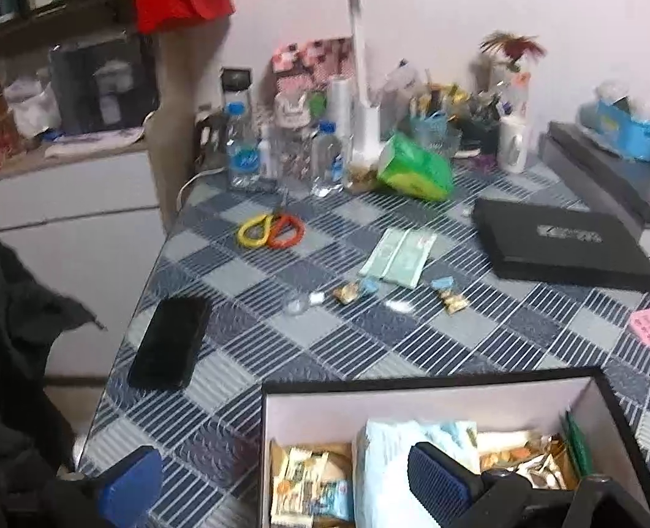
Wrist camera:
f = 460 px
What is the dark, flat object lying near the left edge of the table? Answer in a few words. A black smartphone
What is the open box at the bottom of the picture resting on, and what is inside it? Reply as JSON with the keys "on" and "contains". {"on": "table with a patterned cloth", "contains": "wrapped packets"}
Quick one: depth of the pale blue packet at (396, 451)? 29.8 centimetres
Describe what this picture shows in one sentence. A cluttered table with a blue and grey checked patterned cloth holds scissors, a phone, water bottles, wrappers, a flat black box and an open box of packaged snacks, with gripper parts visible at the bottom edge.
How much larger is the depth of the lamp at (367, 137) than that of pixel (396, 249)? 29.6 centimetres
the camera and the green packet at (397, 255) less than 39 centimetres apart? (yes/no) no
